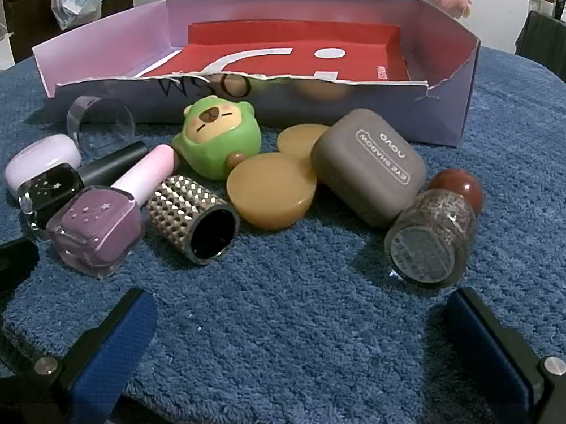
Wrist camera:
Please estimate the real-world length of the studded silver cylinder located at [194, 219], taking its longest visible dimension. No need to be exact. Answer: Approximately 0.04 m.
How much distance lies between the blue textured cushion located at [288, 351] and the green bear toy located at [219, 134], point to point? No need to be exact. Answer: Approximately 0.10 m.
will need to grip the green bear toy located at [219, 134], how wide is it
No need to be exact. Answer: Approximately 0.04 m.
